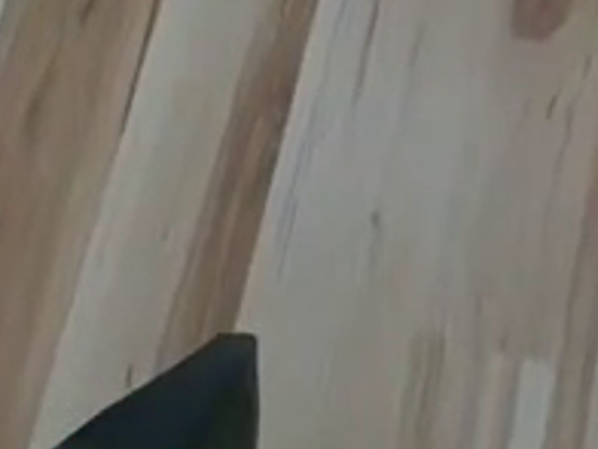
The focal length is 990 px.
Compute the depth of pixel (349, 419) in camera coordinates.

The camera is separated from pixel (349, 419) by 10.4 inches.

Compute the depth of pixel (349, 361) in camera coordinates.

The camera is separated from pixel (349, 361) by 10.6 inches.

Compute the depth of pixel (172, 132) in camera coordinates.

The camera is separated from pixel (172, 132) by 11.2 inches.

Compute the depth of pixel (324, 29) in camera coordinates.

The camera is separated from pixel (324, 29) by 11.5 inches.

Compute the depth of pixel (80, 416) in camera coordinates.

The camera is separated from pixel (80, 416) by 10.4 inches.

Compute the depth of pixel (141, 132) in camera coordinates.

The camera is separated from pixel (141, 132) by 11.2 inches.

